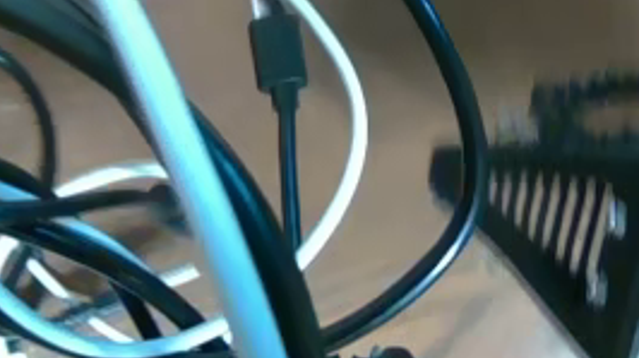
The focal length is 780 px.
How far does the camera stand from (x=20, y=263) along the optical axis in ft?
0.82

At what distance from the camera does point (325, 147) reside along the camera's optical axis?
1.076ft

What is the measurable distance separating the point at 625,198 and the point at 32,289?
0.593ft

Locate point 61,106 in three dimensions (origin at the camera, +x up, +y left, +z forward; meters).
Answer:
(0.025, 0.088, 0.269)

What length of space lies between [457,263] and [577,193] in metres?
0.17

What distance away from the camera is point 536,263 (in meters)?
0.21

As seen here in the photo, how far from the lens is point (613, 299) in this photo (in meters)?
0.19

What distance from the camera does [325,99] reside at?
0.33m

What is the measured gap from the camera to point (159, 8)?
0.29 metres

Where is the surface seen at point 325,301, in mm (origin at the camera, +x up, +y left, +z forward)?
(-49, -3, 324)

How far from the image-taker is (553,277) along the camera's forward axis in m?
0.21

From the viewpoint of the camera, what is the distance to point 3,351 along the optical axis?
251mm

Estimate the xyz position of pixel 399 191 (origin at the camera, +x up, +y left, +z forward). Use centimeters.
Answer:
(-0.5, -3.6, 34.8)

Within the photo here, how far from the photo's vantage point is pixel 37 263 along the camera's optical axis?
0.832 ft

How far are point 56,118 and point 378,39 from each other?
146mm
